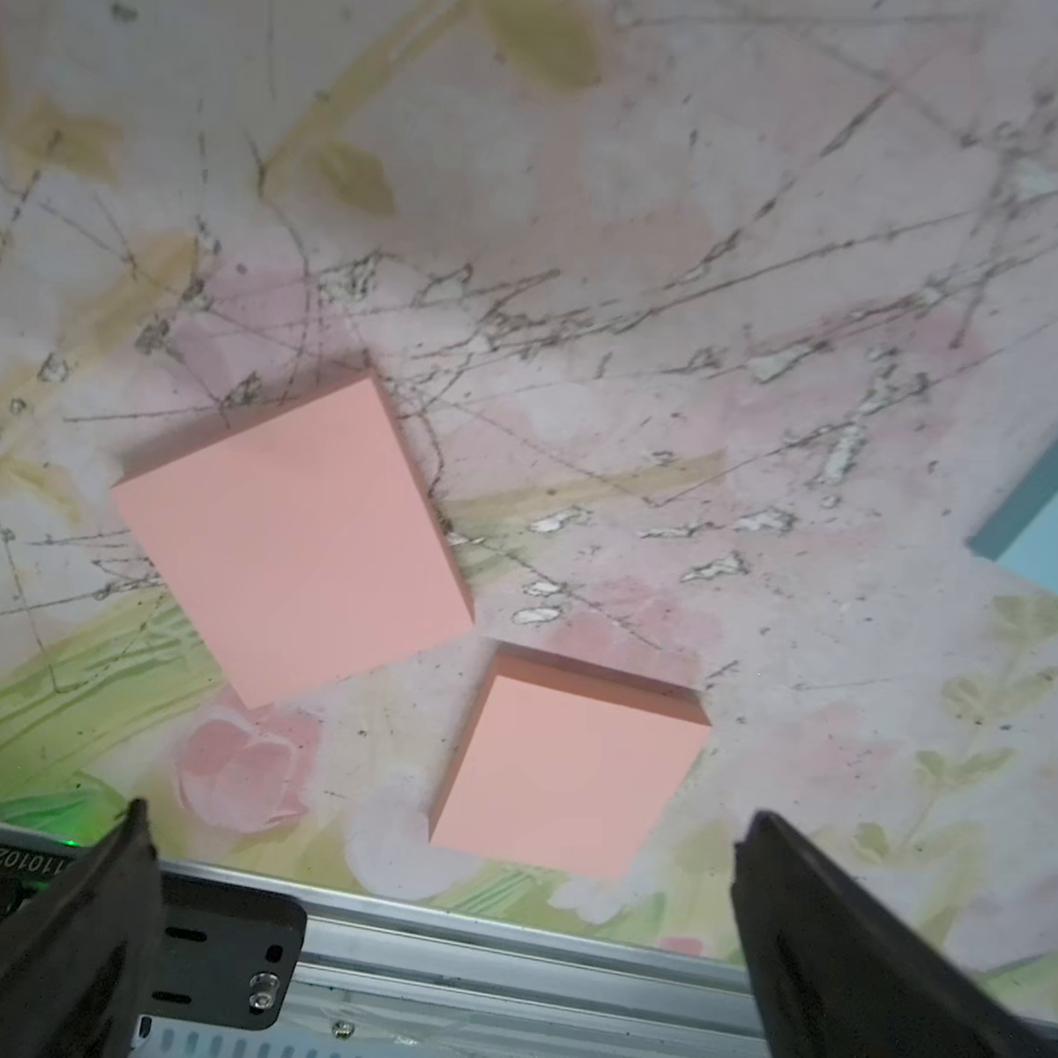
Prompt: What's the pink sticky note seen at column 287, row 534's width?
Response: About 0.08 m.

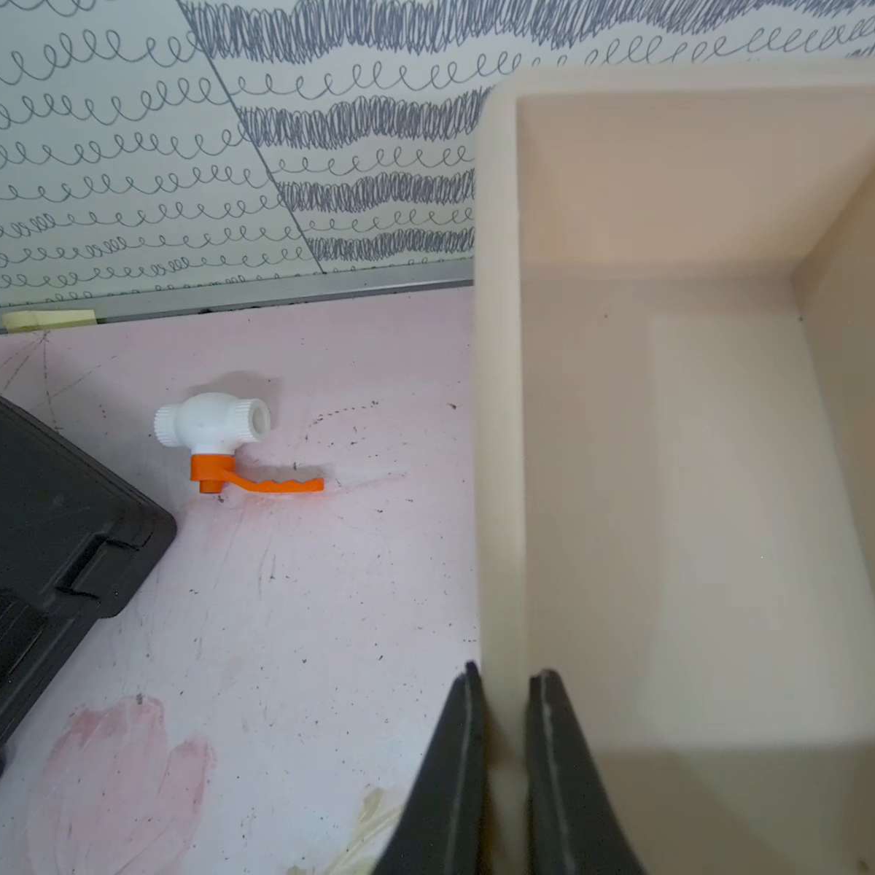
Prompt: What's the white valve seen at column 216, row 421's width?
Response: About 0.04 m.

